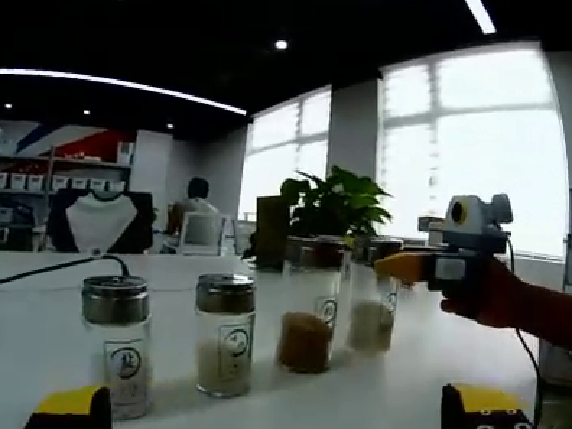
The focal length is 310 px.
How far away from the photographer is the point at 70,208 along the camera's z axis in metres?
1.010

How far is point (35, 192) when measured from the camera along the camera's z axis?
3.480 m

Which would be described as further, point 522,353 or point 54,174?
point 54,174

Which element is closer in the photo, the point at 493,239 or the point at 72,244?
the point at 493,239

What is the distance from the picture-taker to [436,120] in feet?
7.600

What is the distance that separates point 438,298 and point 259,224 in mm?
664

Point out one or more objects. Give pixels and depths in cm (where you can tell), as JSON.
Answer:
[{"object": "far-end bottle", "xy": [373, 305], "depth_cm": 28.0}, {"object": "potted plant", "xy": [340, 205], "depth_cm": 94.1}, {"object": "black cable", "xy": [5, 280]}]

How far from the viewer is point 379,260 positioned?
271 mm

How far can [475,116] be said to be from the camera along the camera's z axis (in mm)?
2038

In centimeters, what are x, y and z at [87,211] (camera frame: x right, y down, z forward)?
(-80.1, -3.8, 104.4)

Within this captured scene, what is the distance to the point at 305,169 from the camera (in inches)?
139.46

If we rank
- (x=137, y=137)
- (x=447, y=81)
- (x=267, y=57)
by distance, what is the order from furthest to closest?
1. (x=137, y=137)
2. (x=267, y=57)
3. (x=447, y=81)

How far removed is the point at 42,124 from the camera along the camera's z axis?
3787 mm

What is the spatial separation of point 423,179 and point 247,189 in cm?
264.2

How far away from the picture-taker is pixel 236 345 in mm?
195

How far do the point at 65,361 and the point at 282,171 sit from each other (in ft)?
12.286

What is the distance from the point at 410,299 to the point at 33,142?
18.429 ft

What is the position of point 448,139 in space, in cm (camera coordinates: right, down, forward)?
(134.1, -66.5, 222.4)
